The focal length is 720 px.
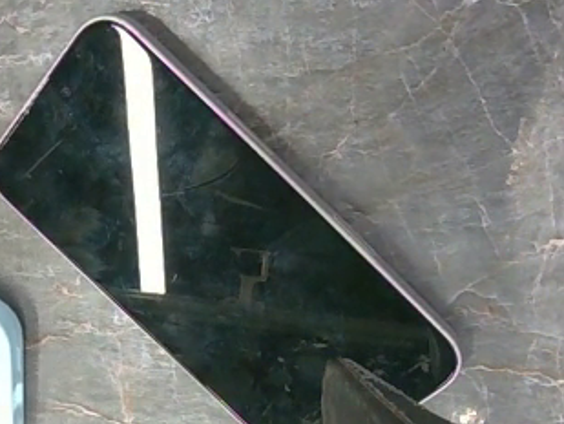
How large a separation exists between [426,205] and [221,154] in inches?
2.29

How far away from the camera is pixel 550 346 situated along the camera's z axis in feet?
0.695

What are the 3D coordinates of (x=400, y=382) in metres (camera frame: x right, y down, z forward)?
(0.035, 0.051, 0.215)

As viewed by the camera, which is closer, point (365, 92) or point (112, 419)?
point (365, 92)

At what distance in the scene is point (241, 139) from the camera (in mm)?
200

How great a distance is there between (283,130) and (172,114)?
32 mm

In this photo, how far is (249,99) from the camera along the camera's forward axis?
20.7cm

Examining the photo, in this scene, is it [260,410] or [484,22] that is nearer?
[484,22]

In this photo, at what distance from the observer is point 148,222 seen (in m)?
0.213

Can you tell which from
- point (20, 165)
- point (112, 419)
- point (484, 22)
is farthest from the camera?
point (112, 419)

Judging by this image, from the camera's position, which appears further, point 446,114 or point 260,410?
point 260,410

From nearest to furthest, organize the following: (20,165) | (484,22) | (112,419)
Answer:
(484,22) → (20,165) → (112,419)

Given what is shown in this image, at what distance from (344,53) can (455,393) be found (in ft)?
0.345

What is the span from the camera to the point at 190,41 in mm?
205

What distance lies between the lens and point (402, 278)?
212 millimetres

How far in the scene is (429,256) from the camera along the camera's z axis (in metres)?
0.211

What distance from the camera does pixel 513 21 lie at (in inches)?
7.47

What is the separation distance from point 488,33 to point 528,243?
0.056 m

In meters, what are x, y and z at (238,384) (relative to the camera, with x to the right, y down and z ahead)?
(-0.014, 0.055, 0.226)

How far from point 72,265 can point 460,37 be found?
13.6 cm

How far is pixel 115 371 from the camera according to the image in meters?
0.243

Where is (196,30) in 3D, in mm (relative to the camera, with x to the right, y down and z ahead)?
(-24, -51, 204)
